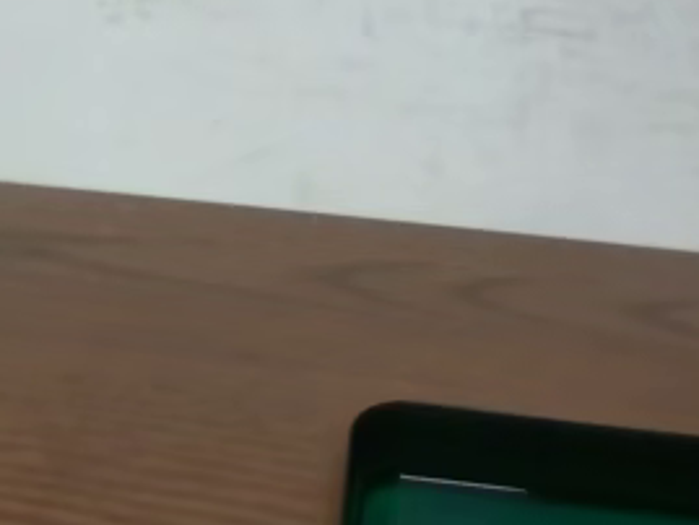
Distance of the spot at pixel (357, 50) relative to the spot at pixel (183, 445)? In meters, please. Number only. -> 0.306
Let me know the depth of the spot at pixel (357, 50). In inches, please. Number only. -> 22.6
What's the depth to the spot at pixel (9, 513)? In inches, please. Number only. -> 13.0
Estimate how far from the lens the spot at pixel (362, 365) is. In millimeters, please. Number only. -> 455
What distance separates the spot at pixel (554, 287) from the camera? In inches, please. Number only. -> 21.9
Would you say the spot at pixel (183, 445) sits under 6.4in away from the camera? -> No.
